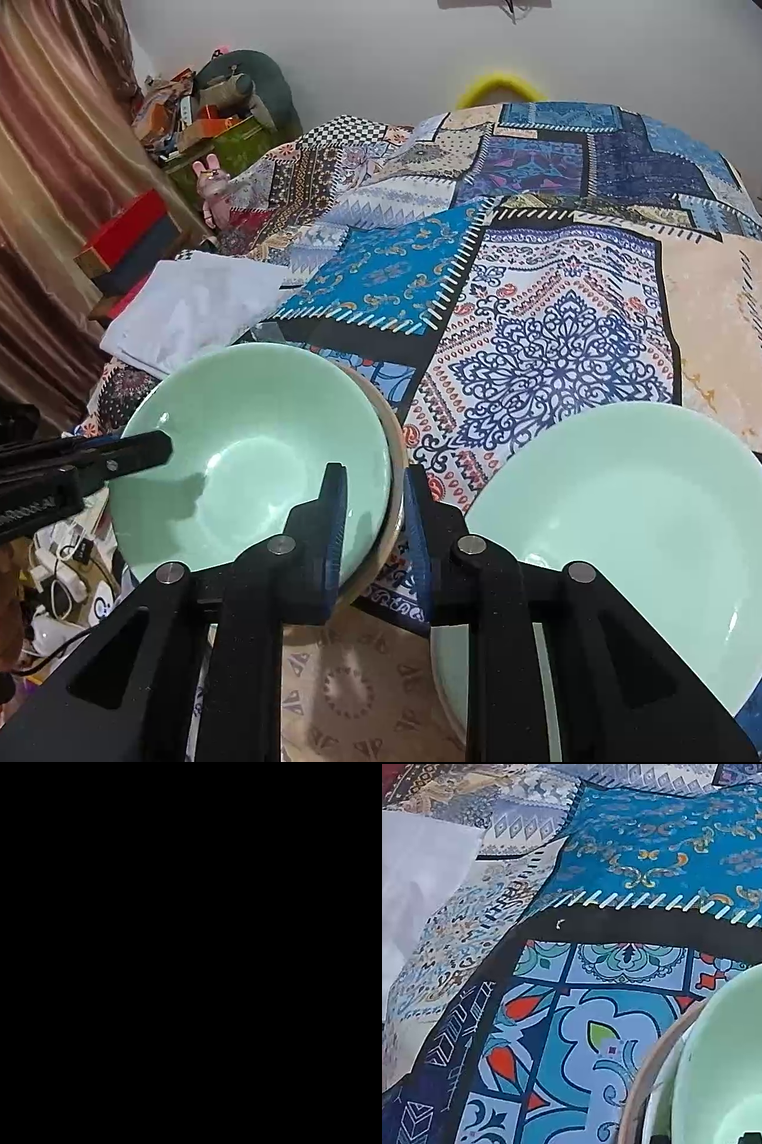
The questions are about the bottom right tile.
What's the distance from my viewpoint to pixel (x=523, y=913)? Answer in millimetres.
313 millimetres
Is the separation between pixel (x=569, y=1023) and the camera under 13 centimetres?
no
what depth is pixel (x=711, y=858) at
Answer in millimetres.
270 millimetres
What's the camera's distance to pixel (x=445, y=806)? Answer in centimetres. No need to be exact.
56 centimetres
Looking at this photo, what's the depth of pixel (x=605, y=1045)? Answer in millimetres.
198 millimetres
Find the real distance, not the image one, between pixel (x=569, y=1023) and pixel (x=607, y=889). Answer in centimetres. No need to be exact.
9 centimetres
